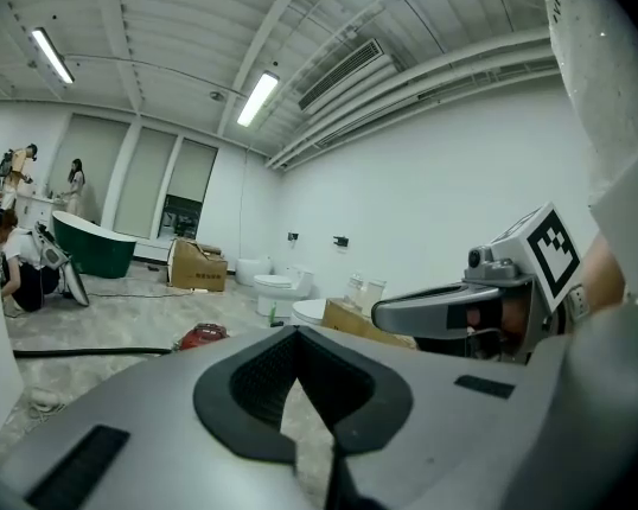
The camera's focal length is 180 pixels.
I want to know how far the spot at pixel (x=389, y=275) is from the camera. 169 cm
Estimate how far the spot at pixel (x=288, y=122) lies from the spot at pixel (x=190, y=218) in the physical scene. 261 cm
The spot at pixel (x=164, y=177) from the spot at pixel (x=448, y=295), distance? 410 cm
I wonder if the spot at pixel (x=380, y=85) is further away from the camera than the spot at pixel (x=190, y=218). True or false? false
